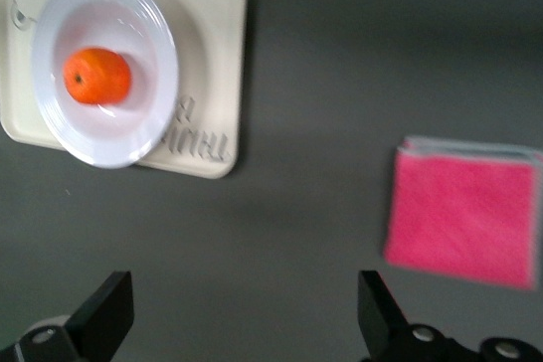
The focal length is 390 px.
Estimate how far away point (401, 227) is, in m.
0.354
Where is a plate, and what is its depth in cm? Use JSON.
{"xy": [102, 10], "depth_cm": 46.5}
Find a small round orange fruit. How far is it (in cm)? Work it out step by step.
Pixel: (97, 78)
Edge pixels: (64, 76), (130, 76)
Span in pixels = 130 − 64 = 66 px
Physical span ≈ 7.2 cm
Distance = focal length × physical span ÷ span in pixels = 390 × 7.2 ÷ 66 = 42.5 cm
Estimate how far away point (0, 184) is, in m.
0.591
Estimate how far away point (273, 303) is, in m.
0.439
